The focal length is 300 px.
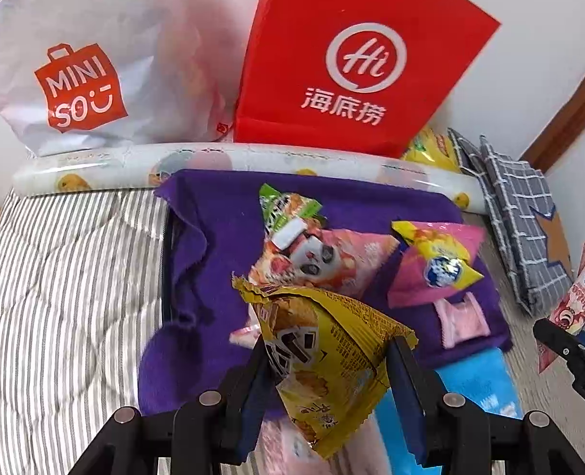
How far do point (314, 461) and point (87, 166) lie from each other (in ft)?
1.04

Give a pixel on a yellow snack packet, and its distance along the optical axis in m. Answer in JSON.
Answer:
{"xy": [326, 349], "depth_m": 0.092}

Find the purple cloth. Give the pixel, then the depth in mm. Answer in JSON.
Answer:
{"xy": [211, 248], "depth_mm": 258}

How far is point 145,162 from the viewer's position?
0.828 ft

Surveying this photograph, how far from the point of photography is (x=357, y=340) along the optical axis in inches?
3.78

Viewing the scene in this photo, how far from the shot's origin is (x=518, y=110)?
17.68 inches

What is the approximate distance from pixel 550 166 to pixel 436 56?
54.8 centimetres

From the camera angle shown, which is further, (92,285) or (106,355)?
(92,285)

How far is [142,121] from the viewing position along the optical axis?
0.24m

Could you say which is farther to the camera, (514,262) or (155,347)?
(514,262)

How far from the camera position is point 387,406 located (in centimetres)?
15.9

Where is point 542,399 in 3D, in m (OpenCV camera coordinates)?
(0.327, 0.210, 0.242)

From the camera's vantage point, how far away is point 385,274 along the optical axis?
0.29 meters

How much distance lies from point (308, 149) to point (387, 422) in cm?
26.5

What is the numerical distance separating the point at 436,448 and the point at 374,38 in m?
0.32

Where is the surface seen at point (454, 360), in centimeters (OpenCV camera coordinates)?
(13.2, 10.0, 20.2)

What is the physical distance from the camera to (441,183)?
1.191 feet

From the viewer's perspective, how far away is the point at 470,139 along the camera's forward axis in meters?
0.51

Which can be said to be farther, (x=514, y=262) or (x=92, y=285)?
(x=514, y=262)
